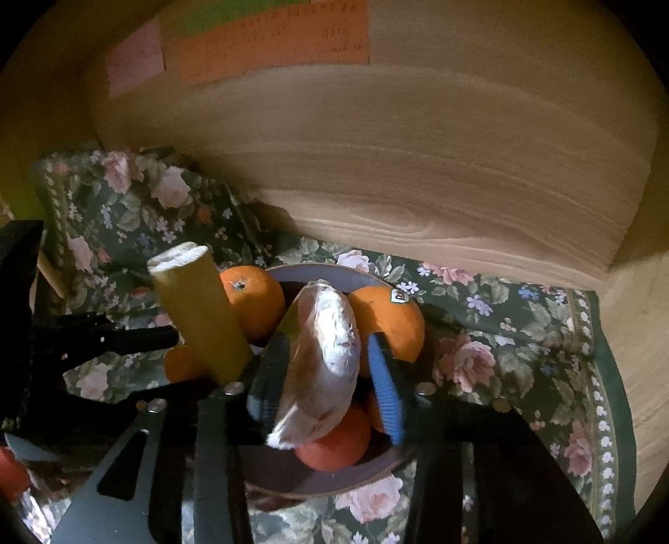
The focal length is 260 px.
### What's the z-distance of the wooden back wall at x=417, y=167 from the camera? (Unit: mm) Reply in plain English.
201 mm from the camera.

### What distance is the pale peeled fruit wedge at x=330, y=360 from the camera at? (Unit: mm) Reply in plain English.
The pale peeled fruit wedge at x=330, y=360 sits about 111 mm away.

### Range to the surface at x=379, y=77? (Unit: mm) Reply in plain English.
155 mm, roughly.

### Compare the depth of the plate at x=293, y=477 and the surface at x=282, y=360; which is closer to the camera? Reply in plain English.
Looks like the surface at x=282, y=360.

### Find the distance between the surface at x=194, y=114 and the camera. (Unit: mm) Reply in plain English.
Around 213 mm.

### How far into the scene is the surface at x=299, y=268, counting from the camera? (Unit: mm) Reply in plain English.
I'd say 235 mm.

